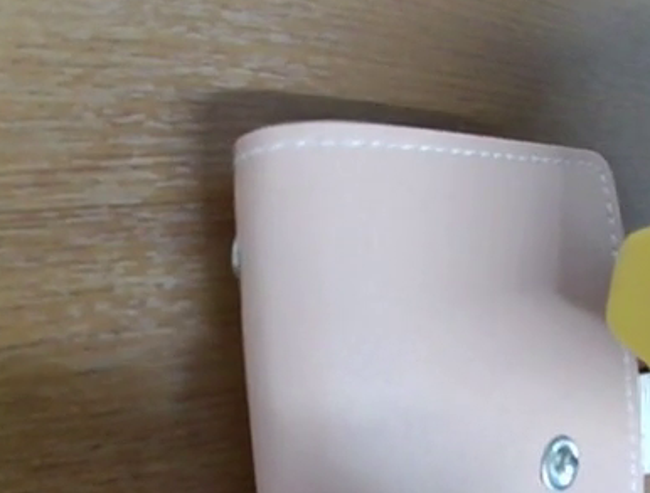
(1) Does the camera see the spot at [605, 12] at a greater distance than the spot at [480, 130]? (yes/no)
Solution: Yes.
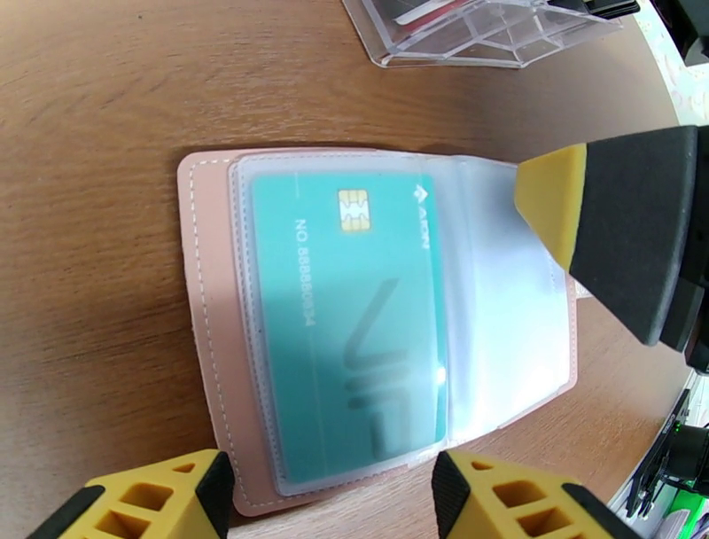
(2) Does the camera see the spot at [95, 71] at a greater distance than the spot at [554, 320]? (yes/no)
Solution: No.
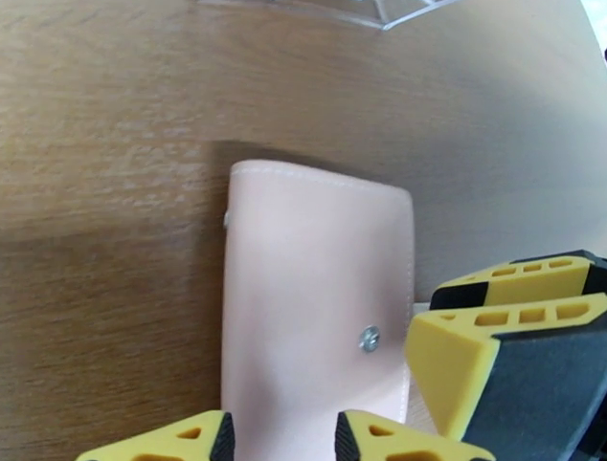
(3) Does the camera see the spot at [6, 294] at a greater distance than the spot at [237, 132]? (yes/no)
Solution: No.
